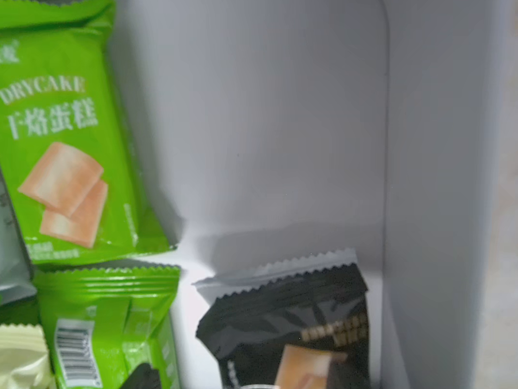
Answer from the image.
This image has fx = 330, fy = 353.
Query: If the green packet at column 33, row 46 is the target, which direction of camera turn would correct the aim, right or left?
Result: left
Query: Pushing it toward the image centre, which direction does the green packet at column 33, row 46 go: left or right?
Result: right
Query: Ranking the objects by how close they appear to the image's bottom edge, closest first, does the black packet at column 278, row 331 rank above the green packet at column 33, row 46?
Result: yes
